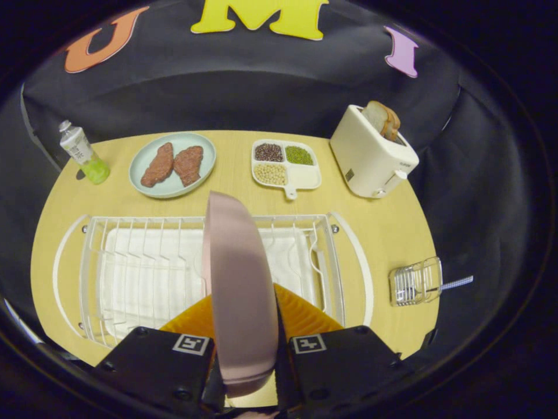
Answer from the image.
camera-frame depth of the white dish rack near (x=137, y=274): 24.3 cm
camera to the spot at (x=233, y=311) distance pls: 7.8 cm
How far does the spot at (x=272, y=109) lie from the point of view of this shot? 50.6 cm
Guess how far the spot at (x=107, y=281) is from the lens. 21.1 cm
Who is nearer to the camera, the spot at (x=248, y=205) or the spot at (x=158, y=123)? the spot at (x=248, y=205)
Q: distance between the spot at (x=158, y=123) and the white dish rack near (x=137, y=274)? 50.9 cm
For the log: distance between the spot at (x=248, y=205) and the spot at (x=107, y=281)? 34.6 cm
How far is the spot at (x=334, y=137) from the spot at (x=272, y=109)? 21.4 cm
